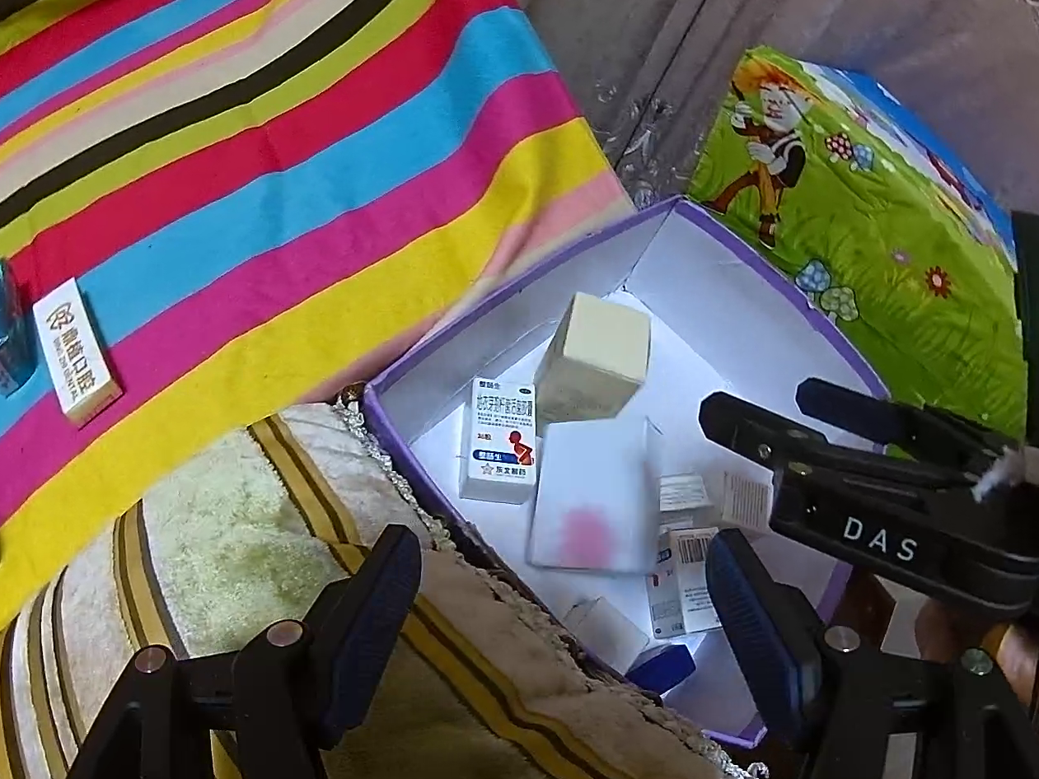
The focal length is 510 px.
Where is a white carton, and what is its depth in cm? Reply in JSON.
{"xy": [498, 469], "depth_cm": 28.4}
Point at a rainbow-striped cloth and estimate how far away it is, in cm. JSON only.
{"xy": [287, 131], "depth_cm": 27.9}
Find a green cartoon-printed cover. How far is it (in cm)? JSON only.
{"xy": [814, 165], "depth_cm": 50.9}
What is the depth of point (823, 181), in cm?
51.3
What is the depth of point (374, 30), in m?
0.31
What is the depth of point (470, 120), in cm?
28.2
